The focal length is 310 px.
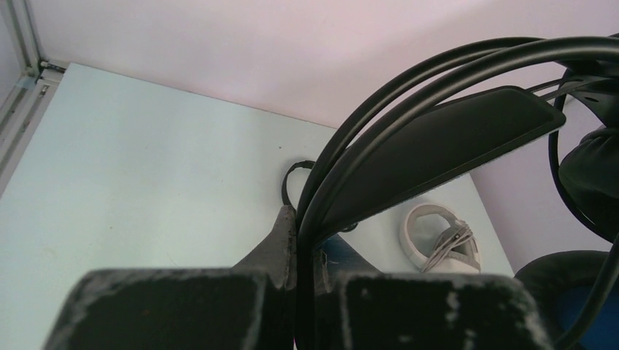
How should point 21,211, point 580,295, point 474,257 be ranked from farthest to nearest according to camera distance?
1. point 474,257
2. point 21,211
3. point 580,295

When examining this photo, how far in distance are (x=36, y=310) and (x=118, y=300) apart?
0.52m

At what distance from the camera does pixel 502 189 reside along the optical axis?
965 millimetres

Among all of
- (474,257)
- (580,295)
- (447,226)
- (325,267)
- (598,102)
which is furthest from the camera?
(447,226)

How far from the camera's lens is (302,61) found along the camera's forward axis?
67.3cm

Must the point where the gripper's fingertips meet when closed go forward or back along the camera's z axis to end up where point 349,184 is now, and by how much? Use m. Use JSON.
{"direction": "back", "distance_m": 0.055}

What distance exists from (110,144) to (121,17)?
0.23m

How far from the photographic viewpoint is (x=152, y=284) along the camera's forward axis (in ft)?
0.11

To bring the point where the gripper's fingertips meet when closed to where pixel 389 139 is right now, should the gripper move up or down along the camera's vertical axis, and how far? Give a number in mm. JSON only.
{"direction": "up", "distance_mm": 29}

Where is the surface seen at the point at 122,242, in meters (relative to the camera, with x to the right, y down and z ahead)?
(-0.291, 0.103, 0.480)

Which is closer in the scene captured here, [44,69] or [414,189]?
[414,189]

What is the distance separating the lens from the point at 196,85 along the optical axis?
0.70m

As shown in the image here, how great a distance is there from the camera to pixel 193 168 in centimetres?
60.2

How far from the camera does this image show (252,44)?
2.059 feet

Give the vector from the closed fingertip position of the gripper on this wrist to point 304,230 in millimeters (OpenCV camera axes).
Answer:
(0, -1, -52)

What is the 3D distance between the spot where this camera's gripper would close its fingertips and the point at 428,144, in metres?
0.07

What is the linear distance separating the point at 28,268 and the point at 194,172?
10.75 inches

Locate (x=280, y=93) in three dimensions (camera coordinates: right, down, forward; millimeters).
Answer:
(-73, -193, 738)

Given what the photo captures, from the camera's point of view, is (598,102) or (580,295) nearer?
(598,102)

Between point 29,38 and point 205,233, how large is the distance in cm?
47.3

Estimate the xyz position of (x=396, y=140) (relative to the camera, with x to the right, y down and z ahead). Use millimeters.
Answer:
(26, -11, 94)

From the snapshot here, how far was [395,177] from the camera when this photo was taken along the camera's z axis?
3.51 inches

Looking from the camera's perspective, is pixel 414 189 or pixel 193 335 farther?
pixel 414 189

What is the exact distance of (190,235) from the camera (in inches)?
20.90

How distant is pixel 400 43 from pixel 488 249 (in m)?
0.60

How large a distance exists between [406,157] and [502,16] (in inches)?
28.42

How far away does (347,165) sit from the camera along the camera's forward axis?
0.302 feet
